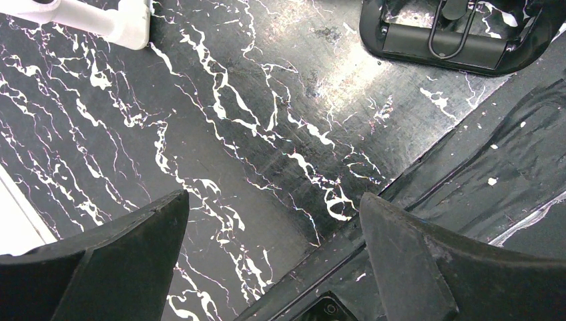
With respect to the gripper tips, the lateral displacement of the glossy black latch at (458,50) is 14.4 cm to the right.
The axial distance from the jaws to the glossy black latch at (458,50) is 12.9 cm.
